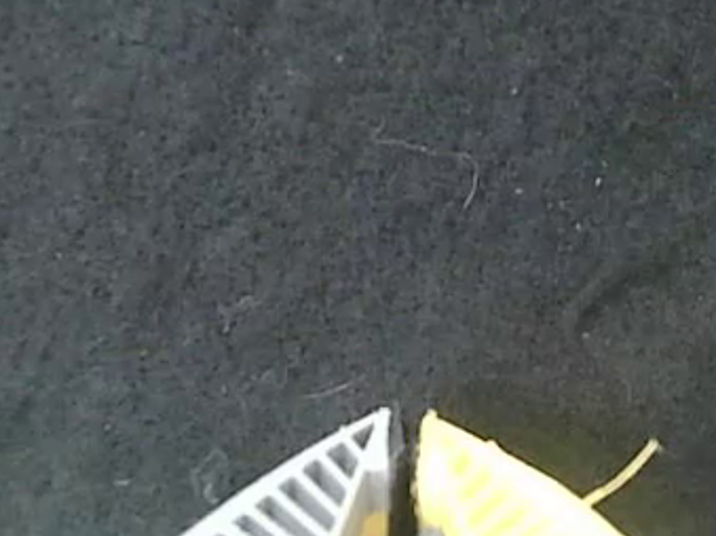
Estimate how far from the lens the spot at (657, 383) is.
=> About 164 millimetres
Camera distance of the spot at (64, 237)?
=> About 185 millimetres
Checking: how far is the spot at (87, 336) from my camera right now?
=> About 178 millimetres
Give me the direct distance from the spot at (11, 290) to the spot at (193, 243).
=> About 33 millimetres
